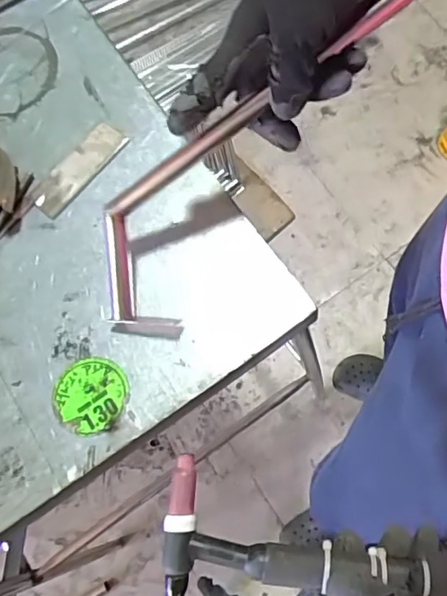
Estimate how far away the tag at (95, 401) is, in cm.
47.0
